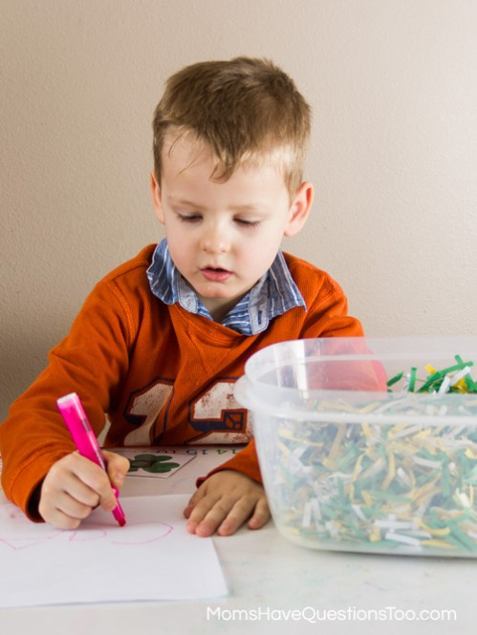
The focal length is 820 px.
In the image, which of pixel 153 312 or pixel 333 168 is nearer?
pixel 153 312

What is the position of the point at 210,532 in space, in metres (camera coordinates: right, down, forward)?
(-0.02, 0.17, 0.64)

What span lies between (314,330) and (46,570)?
0.47 meters

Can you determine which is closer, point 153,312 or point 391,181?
point 153,312

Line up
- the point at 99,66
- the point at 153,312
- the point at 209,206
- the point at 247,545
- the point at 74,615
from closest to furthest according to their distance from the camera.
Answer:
the point at 74,615, the point at 247,545, the point at 209,206, the point at 153,312, the point at 99,66

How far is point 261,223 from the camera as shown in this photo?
839 mm

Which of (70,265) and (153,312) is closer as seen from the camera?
(153,312)

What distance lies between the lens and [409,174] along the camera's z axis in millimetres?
1227

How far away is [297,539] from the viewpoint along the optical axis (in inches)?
23.6

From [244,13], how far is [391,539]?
834 mm

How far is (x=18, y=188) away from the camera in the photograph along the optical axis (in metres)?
1.16

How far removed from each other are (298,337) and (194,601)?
0.47m

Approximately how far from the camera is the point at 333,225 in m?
1.23

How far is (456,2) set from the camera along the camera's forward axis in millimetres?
1196

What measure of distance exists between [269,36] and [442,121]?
285mm

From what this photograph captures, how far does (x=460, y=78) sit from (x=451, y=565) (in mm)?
845

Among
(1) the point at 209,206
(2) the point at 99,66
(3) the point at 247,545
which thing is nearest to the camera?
(3) the point at 247,545

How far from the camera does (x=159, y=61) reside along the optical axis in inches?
45.3

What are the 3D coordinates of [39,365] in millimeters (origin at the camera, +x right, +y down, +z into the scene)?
(-294, 71, 1213)

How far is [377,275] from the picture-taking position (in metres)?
1.25

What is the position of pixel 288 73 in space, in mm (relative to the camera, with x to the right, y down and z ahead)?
(71, -352, 1178)

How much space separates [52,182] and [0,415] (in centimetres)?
35

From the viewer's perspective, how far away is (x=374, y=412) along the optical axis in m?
0.56
